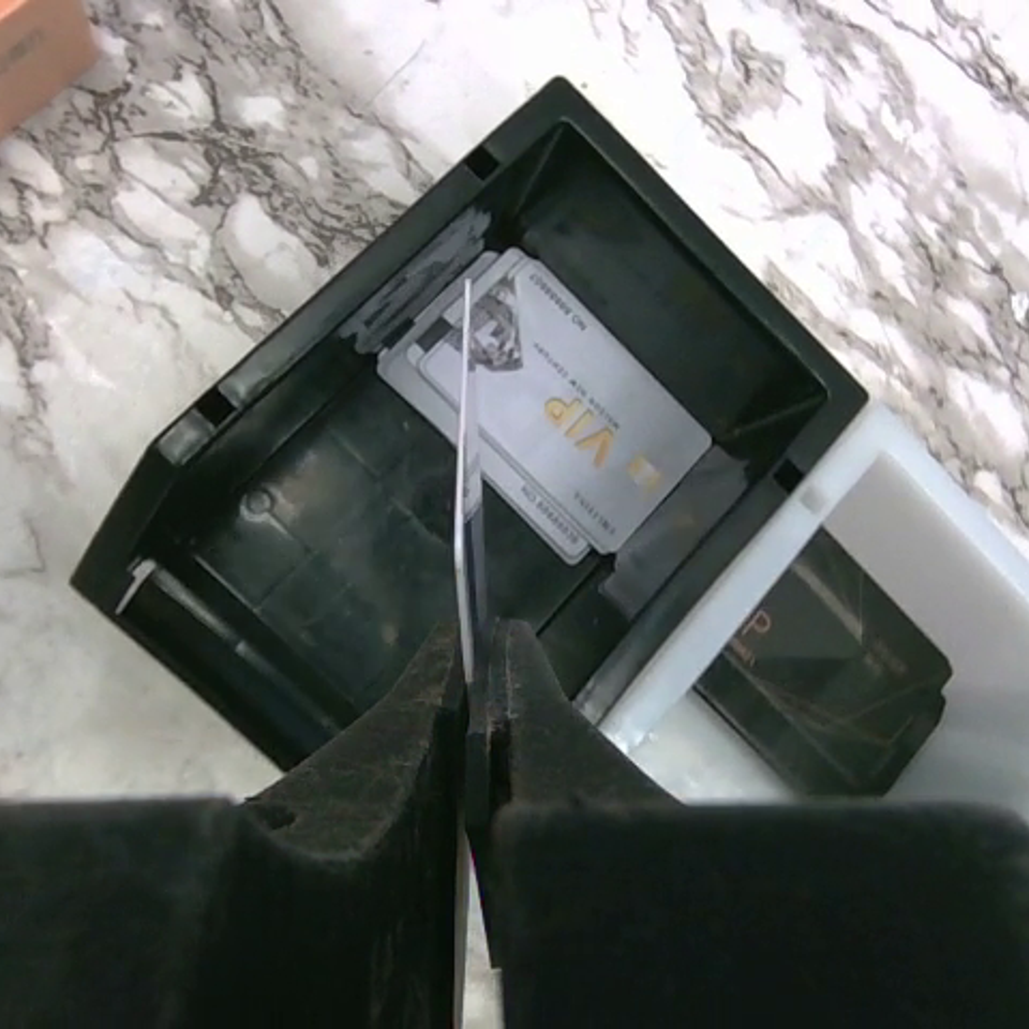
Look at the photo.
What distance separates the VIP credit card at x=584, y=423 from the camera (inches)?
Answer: 11.9 inches
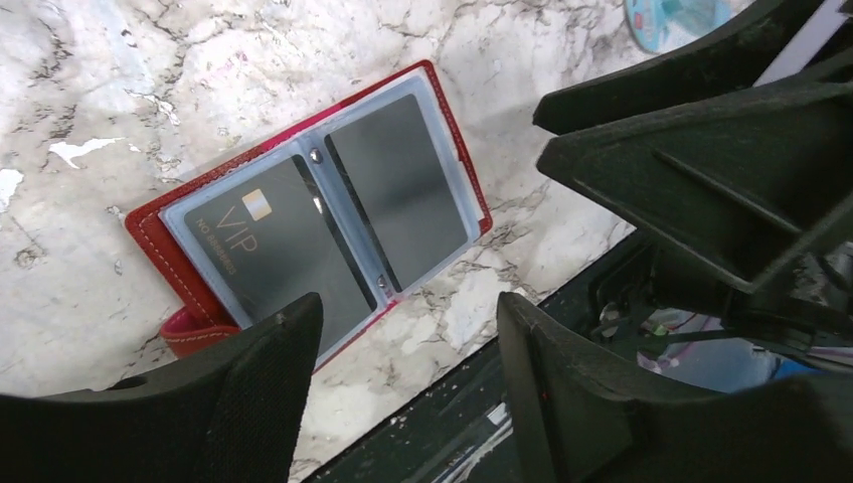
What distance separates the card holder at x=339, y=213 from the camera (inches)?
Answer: 7.8 inches
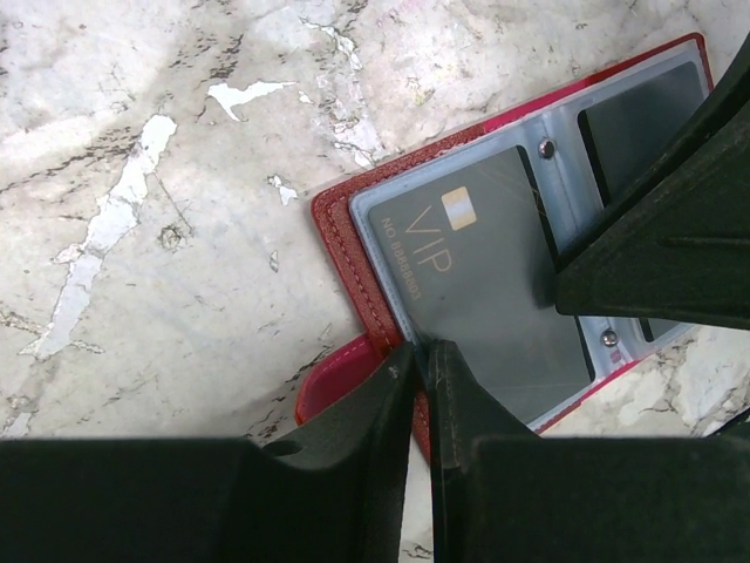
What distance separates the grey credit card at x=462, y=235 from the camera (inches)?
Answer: 6.0 inches
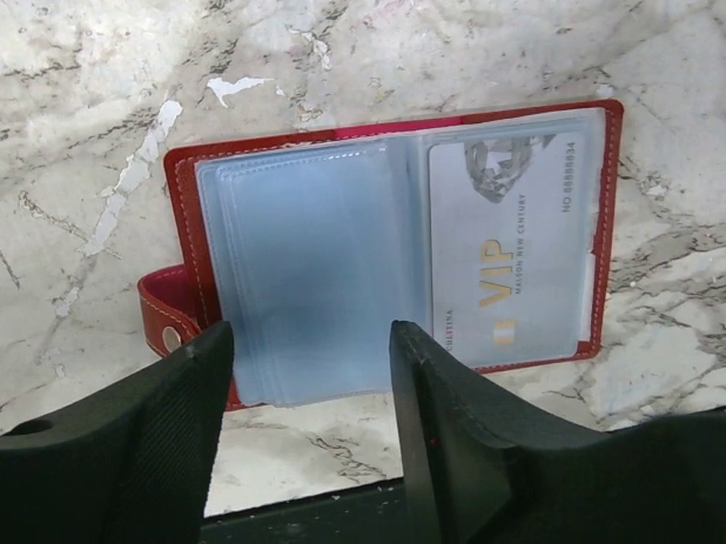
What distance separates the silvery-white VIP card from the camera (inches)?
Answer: 6.9 inches
